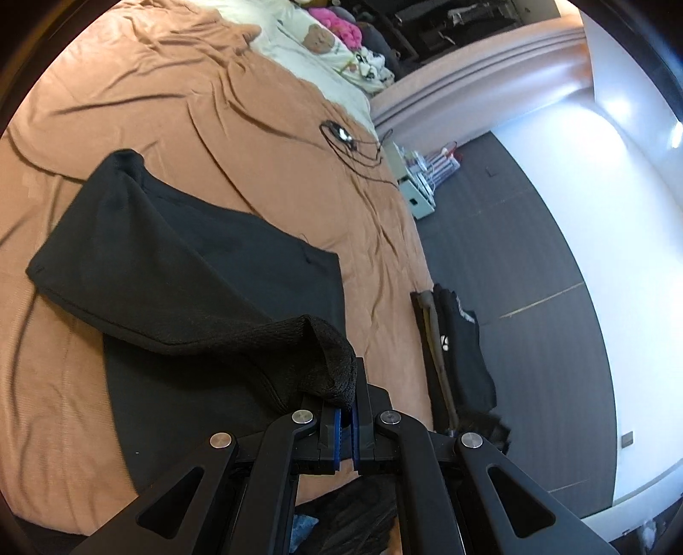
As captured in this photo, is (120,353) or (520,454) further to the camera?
(520,454)

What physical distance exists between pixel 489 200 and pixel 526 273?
0.54 metres

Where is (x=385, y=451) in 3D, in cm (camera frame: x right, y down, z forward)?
(1.2, 4.6, 6.6)

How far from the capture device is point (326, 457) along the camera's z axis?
0.214 feet

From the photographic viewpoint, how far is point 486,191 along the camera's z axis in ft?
4.76

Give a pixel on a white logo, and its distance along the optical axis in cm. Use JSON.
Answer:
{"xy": [445, 343], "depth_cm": 53.4}

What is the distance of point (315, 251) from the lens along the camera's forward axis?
14.75 inches

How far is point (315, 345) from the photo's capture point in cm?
11.1

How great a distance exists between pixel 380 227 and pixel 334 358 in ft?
1.90

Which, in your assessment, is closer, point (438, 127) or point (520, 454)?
point (520, 454)

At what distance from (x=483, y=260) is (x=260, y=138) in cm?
142.5

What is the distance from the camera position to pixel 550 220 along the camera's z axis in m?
1.17

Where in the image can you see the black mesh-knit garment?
[239, 273]

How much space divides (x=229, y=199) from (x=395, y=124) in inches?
58.62

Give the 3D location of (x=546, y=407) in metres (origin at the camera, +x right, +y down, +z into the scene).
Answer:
(1.119, 0.619, 1.016)

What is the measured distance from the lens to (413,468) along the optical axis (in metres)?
0.05

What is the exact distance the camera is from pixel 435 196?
5.497ft

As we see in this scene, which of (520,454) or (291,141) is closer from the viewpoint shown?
(291,141)

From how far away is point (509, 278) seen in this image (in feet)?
4.25

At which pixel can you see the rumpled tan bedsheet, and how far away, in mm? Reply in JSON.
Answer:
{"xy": [265, 141], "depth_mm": 402}
